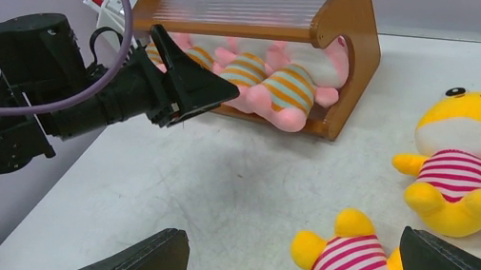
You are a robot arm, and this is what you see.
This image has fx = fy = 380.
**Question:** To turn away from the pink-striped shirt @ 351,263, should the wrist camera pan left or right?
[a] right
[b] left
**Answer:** b

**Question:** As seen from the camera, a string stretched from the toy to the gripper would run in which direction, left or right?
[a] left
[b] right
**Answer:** a

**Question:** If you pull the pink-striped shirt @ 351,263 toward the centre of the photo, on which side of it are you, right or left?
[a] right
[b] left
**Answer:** b

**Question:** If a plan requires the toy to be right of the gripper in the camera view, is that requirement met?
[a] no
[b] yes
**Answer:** b

